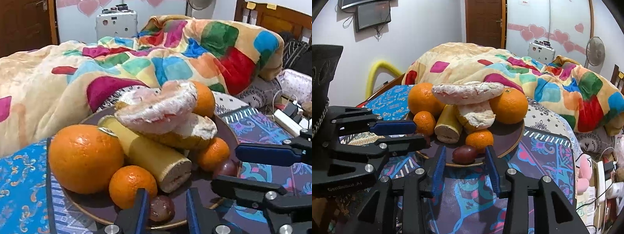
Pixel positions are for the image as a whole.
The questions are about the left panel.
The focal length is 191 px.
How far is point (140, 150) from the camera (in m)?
0.164
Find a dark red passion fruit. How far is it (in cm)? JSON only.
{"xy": [162, 209], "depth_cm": 12.8}
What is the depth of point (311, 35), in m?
0.835
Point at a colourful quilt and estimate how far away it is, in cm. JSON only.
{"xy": [106, 76], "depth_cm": 38.7}
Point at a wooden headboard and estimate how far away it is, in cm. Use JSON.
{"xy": [291, 23], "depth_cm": 90.8}
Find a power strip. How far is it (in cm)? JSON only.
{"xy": [289, 123], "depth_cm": 55.6}
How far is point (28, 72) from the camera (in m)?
0.489
